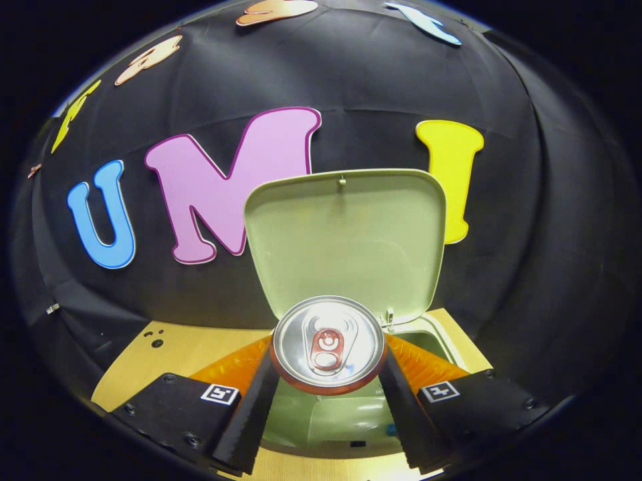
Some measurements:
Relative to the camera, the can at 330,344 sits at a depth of 9 centimetres.
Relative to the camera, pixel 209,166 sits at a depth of 33 centimetres.
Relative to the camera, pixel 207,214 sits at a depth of 37 centimetres.
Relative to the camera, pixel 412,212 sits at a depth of 19 centimetres.
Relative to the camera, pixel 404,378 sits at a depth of 7 centimetres.
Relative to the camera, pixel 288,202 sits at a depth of 19 centimetres.
